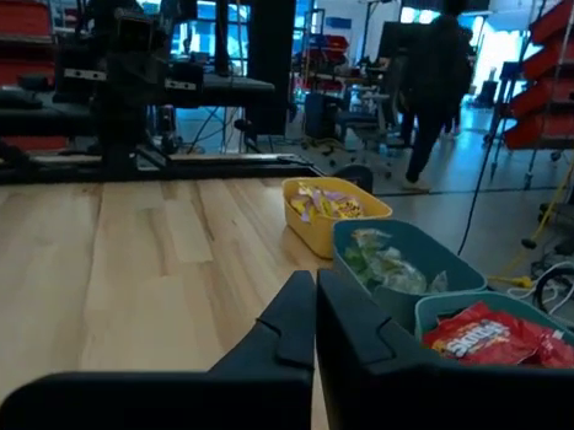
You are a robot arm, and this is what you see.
Query: Looking at this photo, is point <379, 98> or point <279, 66> farther from where the picture was taken?
Result: Point <379, 98>.
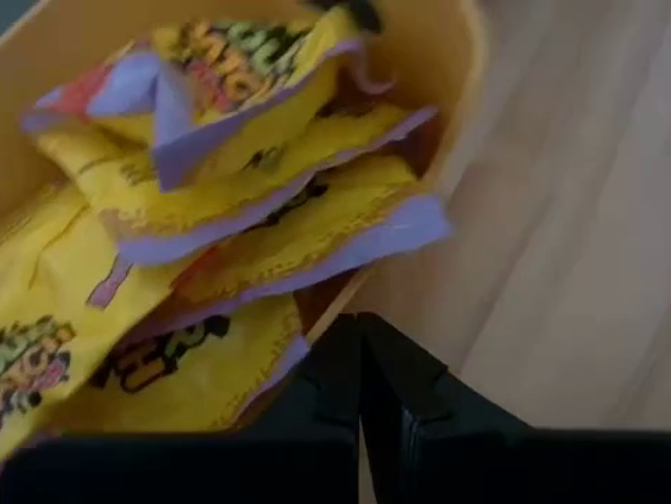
Query: Looking at this photo, is point <636, 126> or point <670, 406> farther from where the picture was taken?
Result: Point <636, 126>.
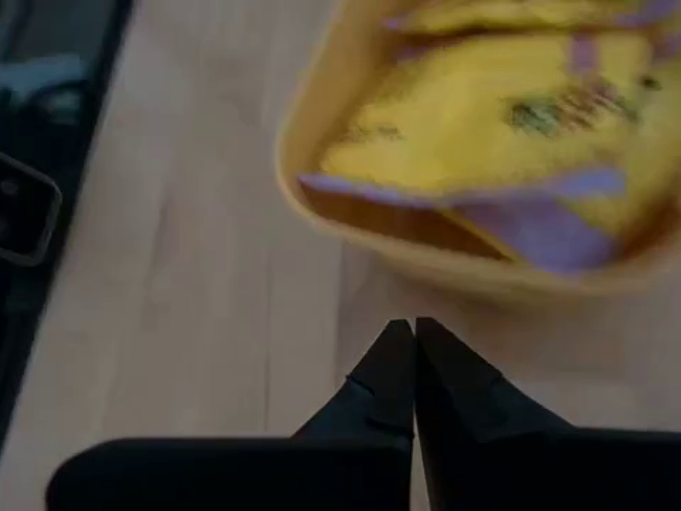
Query: Looking at this photo, is point <275, 435> or point <237, 233> farther from where the picture was taken?
Result: Point <237, 233>.
